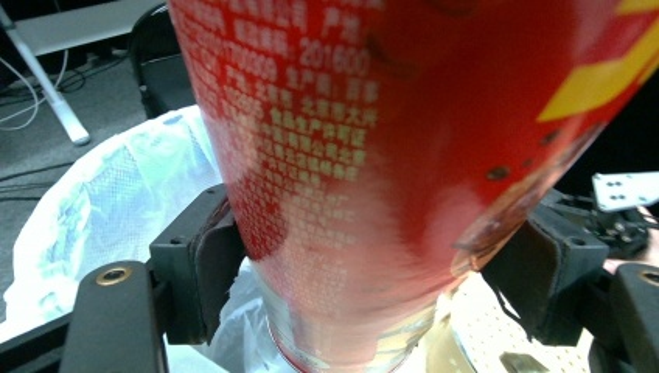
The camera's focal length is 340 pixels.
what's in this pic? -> A red can-like container with rows of small Chinese text is held between black gripper jaws, with a translucent white plastic bag behind it.
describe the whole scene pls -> A shiny red cylindrical container printed with Chinese text fills the middle of the view, between black gripper fingers on both sides. Behind it, a translucent white plastic liner is spread open like the inside of a bin. The background has a gray floor with loose cables, a white metal leg and part of something black that looks like a chair.
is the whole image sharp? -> No, it's soft and grainy in places.
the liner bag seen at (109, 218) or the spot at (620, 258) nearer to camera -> The liner bag seen at (109, 218) is in front.
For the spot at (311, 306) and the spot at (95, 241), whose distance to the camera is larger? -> The spot at (95, 241) sits farther back.
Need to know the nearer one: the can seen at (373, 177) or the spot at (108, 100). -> The nearer one is the can seen at (373, 177).
